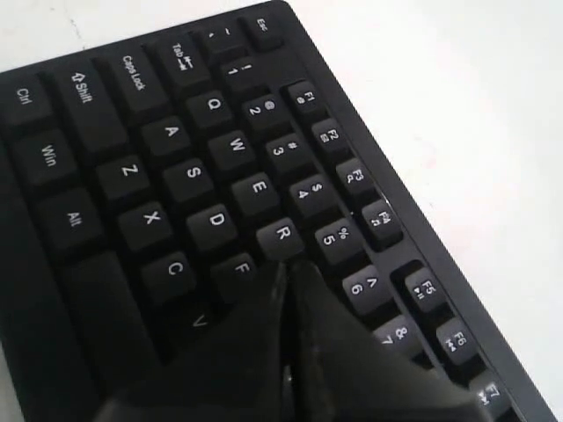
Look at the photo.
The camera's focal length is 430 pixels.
would 10 cm of forward travel leave the gripper short of the keyboard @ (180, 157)
Reply YES or NO.

NO

how to center the jaws on the keyboard? left or right, up or down, how much

For a straight-on approach to the keyboard, shift the end effector 3.6 cm to the left and 3.2 cm up.

